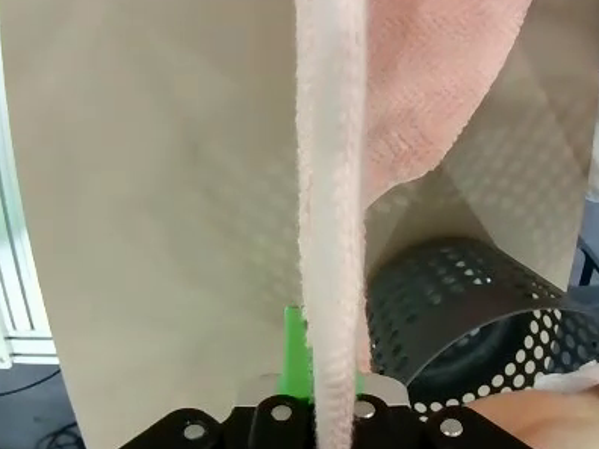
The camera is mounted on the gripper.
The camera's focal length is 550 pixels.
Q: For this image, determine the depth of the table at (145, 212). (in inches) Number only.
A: 20.2
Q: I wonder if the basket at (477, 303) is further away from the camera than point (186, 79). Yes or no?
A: no
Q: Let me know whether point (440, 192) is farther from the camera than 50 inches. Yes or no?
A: no
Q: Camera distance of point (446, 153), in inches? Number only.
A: 20.4
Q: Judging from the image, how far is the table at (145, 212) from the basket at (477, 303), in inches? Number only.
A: 12.3
